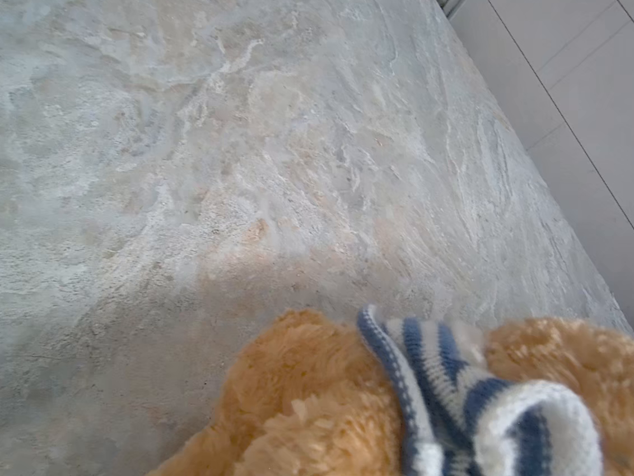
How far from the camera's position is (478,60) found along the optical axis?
0.82 meters

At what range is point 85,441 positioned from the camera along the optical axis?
0.20m

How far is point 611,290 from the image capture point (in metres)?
0.68

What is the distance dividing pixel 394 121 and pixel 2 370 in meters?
0.49

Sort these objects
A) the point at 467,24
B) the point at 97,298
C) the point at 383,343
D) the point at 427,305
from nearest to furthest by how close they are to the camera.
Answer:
the point at 383,343 → the point at 97,298 → the point at 427,305 → the point at 467,24

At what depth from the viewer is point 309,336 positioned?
0.563 ft

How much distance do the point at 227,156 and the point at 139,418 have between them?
23.1 cm

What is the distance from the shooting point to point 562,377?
130 mm

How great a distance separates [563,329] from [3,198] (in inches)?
12.90

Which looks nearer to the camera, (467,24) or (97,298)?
(97,298)

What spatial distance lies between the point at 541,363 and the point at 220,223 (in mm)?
255

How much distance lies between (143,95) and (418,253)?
32.1cm

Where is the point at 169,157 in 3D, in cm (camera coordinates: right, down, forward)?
(-13.2, -6.4, 32.9)

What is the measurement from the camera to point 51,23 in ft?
1.09

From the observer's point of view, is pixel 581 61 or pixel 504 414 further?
pixel 581 61

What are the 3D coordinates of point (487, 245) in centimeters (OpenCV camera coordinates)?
(21.6, 1.5, 51.7)

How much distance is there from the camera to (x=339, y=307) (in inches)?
13.68

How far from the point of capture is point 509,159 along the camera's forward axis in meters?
0.66

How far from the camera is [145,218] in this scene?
0.29 m

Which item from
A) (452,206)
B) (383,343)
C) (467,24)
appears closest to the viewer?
(383,343)

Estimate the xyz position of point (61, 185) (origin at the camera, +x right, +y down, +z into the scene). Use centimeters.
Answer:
(-19.3, -3.6, 26.8)

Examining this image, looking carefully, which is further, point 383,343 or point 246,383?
point 246,383

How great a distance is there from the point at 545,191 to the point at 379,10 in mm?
384
